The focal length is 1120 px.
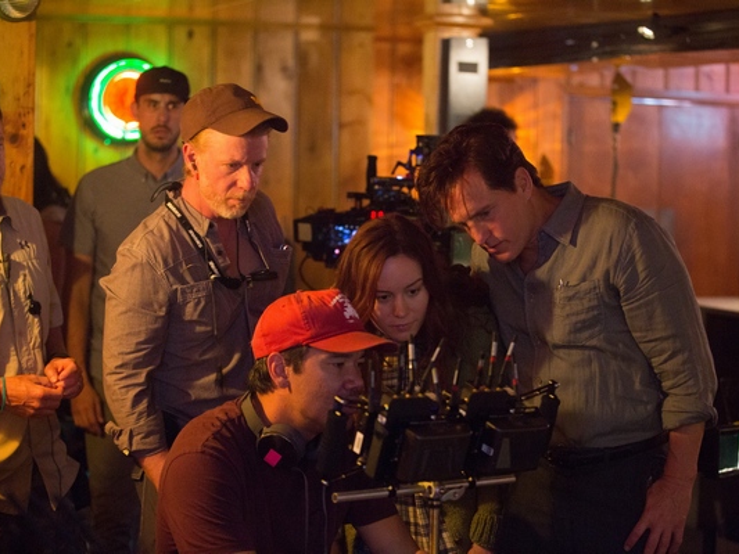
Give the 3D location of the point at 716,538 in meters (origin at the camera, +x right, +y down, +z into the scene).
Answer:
(1.40, 1.05, 4.49)

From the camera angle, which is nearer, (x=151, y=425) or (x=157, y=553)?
(x=157, y=553)

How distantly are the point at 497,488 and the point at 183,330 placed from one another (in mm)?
844

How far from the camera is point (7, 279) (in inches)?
115

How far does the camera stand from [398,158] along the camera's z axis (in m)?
6.35

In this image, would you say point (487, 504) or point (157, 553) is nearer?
point (157, 553)

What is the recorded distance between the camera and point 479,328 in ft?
8.93

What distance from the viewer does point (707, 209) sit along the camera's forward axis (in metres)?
7.70

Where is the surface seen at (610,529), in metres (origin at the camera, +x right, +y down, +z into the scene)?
(0.54, 0.56, 2.48)

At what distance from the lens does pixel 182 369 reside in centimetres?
277

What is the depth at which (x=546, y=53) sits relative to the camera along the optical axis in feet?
18.3

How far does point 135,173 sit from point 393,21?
90.0 inches

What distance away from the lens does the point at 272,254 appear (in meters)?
2.97

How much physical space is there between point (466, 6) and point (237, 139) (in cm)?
275

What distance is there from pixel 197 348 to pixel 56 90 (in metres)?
2.83

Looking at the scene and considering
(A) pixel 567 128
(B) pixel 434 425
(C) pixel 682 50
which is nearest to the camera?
(B) pixel 434 425

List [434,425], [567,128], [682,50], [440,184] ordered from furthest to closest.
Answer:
[567,128], [682,50], [440,184], [434,425]

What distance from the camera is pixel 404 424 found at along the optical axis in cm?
187

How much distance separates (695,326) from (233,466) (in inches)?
40.5

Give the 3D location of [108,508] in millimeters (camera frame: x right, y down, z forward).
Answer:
(-876, 781, 3766)

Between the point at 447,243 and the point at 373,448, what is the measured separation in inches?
71.3

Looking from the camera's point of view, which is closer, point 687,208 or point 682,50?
point 682,50

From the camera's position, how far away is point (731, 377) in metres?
4.71
